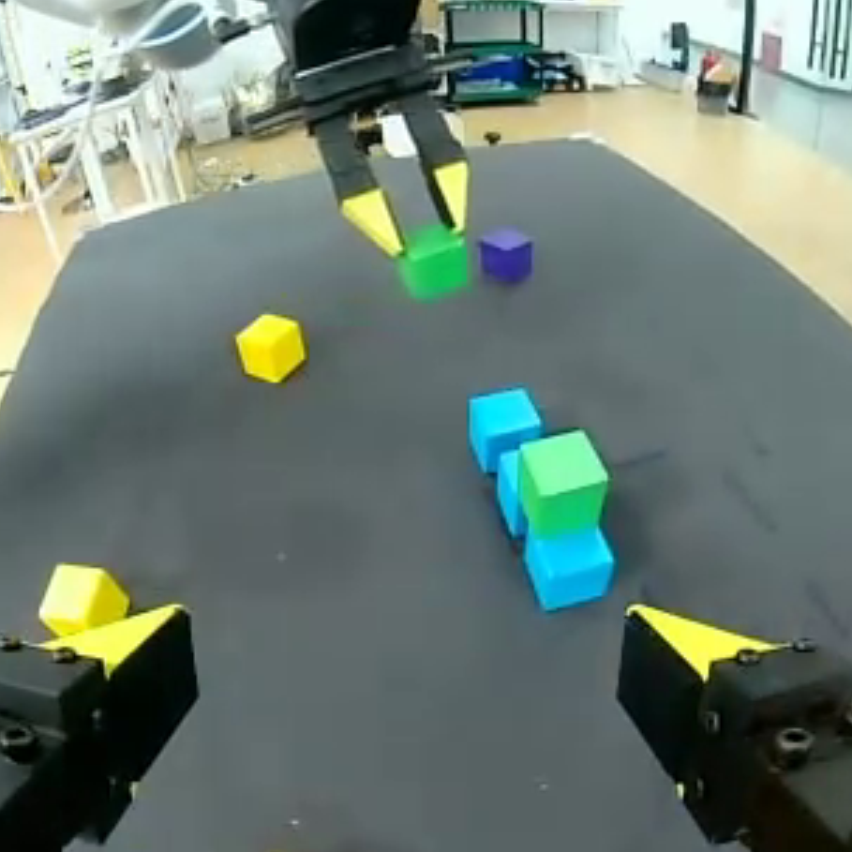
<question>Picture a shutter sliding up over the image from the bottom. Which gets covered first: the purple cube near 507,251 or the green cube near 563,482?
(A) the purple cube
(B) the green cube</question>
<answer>B</answer>
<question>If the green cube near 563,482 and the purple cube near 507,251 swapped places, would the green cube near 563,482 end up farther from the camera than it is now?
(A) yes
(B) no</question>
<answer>A</answer>
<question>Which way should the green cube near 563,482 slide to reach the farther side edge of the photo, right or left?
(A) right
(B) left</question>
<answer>B</answer>
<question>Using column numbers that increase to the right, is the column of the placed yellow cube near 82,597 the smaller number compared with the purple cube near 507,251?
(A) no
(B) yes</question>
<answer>B</answer>
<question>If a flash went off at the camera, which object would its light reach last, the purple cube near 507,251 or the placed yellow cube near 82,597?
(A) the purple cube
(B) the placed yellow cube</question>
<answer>A</answer>
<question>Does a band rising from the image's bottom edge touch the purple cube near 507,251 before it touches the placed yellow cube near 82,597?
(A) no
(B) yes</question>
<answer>A</answer>
